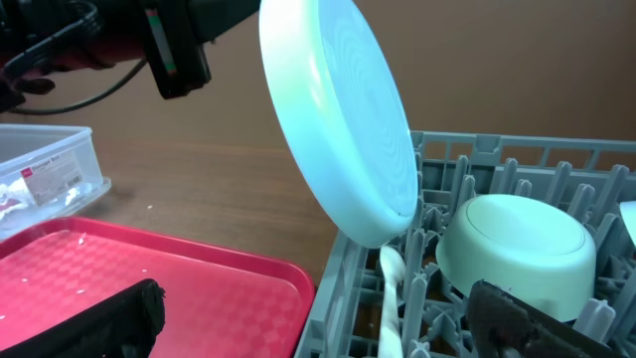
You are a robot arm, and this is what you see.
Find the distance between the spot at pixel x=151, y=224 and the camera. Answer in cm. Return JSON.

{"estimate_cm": 45.1}

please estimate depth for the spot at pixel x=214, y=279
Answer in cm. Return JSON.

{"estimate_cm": 34.7}

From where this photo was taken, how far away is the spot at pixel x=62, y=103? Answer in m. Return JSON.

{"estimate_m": 0.785}

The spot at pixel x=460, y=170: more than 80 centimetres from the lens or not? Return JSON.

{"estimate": false}

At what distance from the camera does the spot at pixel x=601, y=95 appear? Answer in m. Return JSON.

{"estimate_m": 0.482}

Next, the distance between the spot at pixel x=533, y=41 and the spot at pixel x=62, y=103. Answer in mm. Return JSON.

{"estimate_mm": 996}

